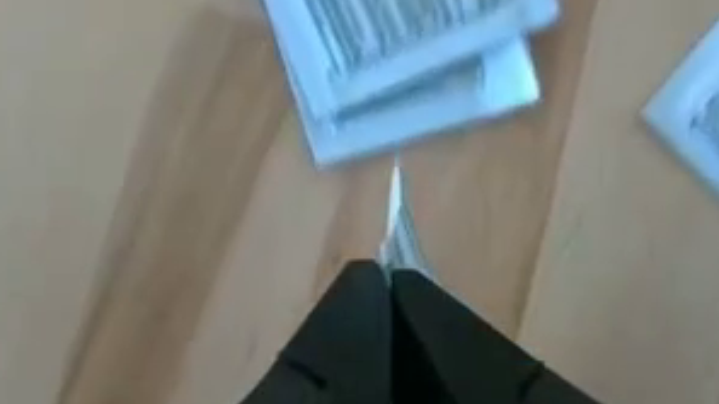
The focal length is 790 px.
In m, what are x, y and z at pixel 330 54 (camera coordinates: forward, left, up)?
(0.164, 0.006, 0.031)

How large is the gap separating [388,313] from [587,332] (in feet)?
0.286

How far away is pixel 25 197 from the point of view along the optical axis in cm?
15.9

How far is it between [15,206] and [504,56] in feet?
0.349

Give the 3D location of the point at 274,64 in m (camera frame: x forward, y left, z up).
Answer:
(0.165, 0.018, 0.029)

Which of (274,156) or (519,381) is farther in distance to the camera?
(274,156)

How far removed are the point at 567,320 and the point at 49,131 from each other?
0.114 meters

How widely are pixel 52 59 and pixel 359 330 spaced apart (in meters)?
0.110

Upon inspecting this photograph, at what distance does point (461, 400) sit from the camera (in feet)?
0.231

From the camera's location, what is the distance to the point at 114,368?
15.8 cm

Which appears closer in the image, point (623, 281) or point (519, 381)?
point (519, 381)

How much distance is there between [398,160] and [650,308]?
60 mm

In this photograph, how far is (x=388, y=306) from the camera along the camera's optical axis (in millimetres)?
93

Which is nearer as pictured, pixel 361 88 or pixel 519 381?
pixel 519 381

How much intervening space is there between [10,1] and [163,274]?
0.067 m

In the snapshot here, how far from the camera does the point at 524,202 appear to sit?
0.544ft

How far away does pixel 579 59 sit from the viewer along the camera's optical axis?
169 millimetres

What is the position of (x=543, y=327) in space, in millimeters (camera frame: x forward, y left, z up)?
(164, -37, -26)

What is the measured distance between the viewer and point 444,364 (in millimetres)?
78

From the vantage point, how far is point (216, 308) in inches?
6.29

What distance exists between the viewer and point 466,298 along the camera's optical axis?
6.43 inches
